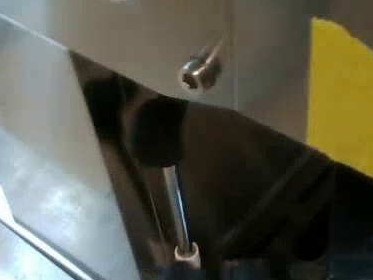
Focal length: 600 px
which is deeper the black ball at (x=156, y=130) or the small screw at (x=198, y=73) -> black ball
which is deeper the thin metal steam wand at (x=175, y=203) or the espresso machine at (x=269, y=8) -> thin metal steam wand
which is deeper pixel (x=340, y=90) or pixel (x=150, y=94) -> pixel (x=150, y=94)
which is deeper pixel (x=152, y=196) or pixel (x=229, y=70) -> pixel (x=152, y=196)
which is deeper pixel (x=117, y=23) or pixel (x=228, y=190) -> pixel (x=228, y=190)
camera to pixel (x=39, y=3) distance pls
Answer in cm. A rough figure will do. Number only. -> 21
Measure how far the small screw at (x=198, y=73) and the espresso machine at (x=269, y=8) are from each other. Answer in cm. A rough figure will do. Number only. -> 3
